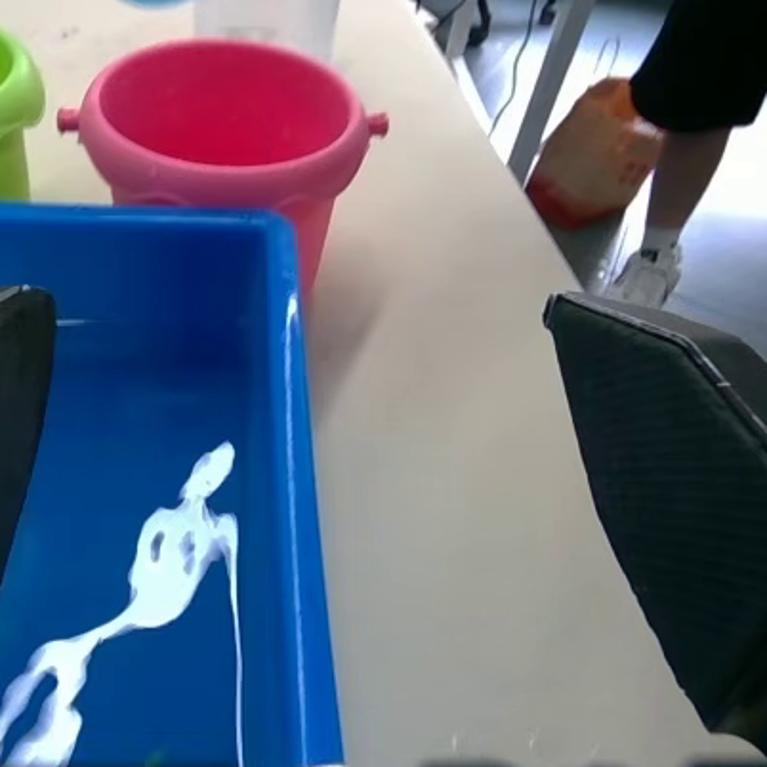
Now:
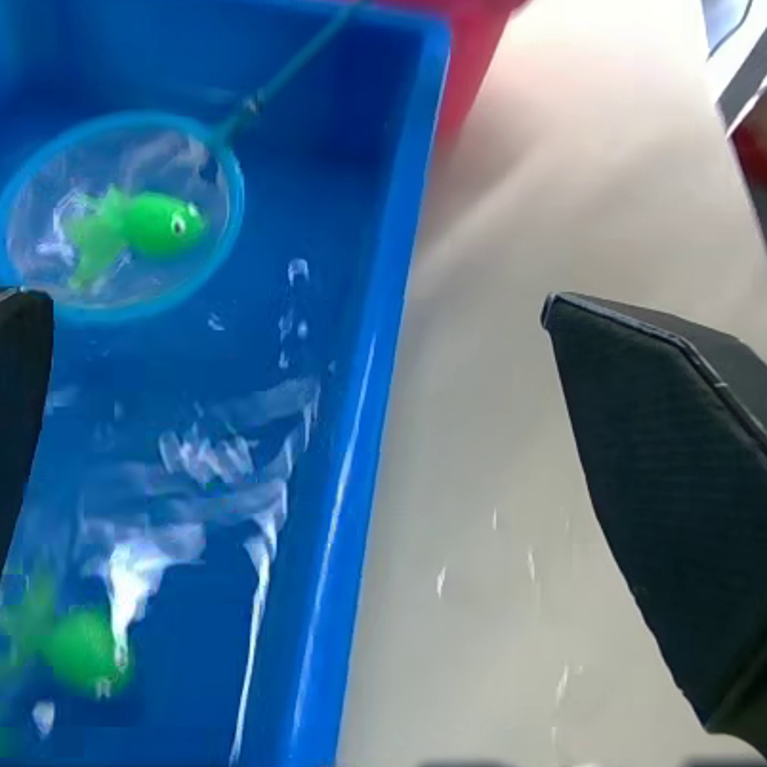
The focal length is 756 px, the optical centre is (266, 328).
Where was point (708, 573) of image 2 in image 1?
on the gripper
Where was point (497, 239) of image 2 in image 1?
[364, 393]
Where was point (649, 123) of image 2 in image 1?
[471, 237]
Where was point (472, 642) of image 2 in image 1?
out of view
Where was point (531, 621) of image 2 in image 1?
out of view
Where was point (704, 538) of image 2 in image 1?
on the gripper
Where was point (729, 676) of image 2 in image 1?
on the gripper
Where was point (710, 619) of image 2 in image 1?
on the gripper
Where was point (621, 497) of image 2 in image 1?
on the gripper
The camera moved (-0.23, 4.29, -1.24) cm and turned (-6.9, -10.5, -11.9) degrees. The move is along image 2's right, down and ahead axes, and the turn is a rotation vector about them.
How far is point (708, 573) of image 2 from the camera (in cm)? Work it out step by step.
In image 1: it moves with the camera, so can't triangulate
Depth by eye ~ 6.8 cm
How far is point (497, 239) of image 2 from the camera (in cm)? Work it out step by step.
In image 1: (364, 393)
Lens distortion: small
With the camera's turn undone = (364, 393) rotated by (6.9, 10.5, 11.9) degrees = (501, 337)
Parallax in y = 337 - 239 = 98 px
Pixels from centre = 337 - 328 = 9 px
Depth = (focal length * move down - pixels from centre * move ahead) / parallax = (756 * 4.29 - 9 * (-1.24)) / 98 = (3243.24 - (-11.16)) / 98 = 3254.4 / 98 = 33.2 cm
